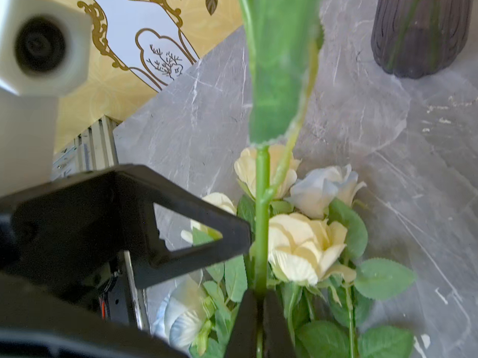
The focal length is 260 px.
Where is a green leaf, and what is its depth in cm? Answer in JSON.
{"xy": [385, 342], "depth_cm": 22.9}
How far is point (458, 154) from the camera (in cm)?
27.7
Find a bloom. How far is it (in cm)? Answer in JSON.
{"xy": [306, 244], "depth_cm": 21.4}
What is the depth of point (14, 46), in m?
0.09
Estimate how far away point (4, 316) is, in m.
0.06
